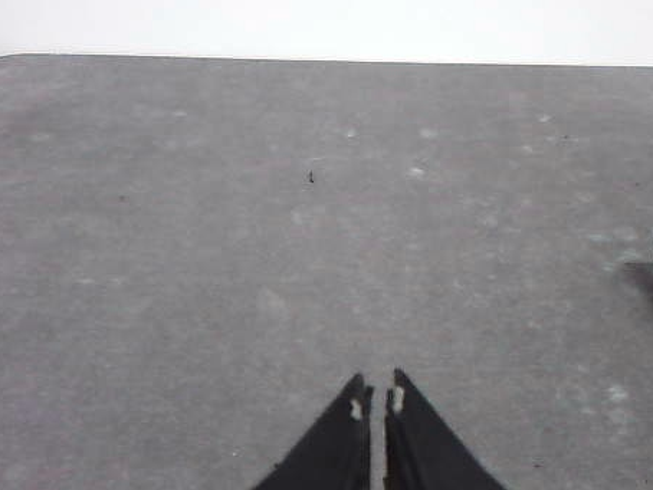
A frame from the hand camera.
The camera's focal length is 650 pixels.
Compare the depth of the spot at (79, 326) and the spot at (378, 79). Which is farther? Tell me briefly. The spot at (378, 79) is further.
How far does the camera sit from the spot at (442, 345)? Tell me briefly. I'd estimate 12.4 inches.
Guess how far the spot at (239, 5) is from the lens. Tell me briefly. 26.9 inches.
Depth to the spot at (279, 207), please. Tell me briefly. Around 17.0 inches.
Tell me if the spot at (617, 153) is nearer to the camera than 10 inches. no
Range to the spot at (120, 117)? Tell me briefly. I'd say 22.2 inches.
